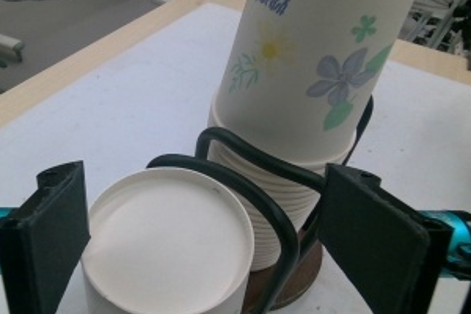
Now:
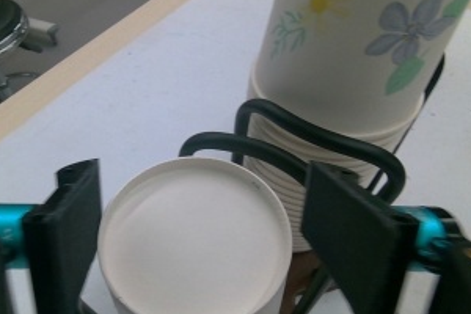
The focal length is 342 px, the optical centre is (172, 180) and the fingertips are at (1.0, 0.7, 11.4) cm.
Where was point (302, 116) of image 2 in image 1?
[254, 145]
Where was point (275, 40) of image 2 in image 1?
[233, 77]
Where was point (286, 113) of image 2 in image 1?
[241, 141]
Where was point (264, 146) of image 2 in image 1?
[222, 169]
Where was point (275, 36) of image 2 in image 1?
[233, 74]
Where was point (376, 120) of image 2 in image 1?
[316, 151]
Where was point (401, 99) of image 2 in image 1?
[336, 135]
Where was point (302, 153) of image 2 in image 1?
[253, 177]
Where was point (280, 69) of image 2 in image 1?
[237, 103]
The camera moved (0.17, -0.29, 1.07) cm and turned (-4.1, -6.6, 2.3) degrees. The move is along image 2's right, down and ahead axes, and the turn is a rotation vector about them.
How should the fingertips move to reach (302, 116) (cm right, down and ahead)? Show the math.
Same point in image 1: (254, 145)
Lens distortion: small
Without the rotation = (254, 145) rotated by (4.1, 6.6, -2.3) degrees = (296, 114)
Parallax in x = 296 - 302 = -6 px, too small to triangulate
Depth ≈ 13.0 cm
Right of the camera = (x - centre x) · depth / focal length = (302 - 172) · 13.0 / 342 = 4.9 cm
Down from the camera = (y - centre y) · depth / focal length = (116 - 180) · 13.0 / 342 = -2.4 cm
From the fingertips = (right, down, depth) - fingertips = (4.9, -2.4, 13.0) - (1.0, 0.7, 11.4) = (3.9, -3.1, 1.6) cm
Is that point where the fingertips would close? no
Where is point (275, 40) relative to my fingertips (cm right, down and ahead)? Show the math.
Same point in image 1: (233, 77)
Lens distortion: small
Without the rotation = (233, 77) rotated by (4.1, 6.6, -2.3) degrees = (272, 43)
Parallax in x = 272 - 275 = -3 px, too small to triangulate
Depth ≈ 12.5 cm
Right of the camera = (x - centre x) · depth / focal length = (275 - 172) · 12.5 / 342 = 3.8 cm
Down from the camera = (y - centre y) · depth / focal length = (40 - 180) · 12.5 / 342 = -5.1 cm
From the fingertips = (right, down, depth) - fingertips = (3.8, -5.1, 12.5) - (1.0, 0.7, 11.4) = (2.8, -5.8, 1.1) cm
Is that point where the fingertips would close? no
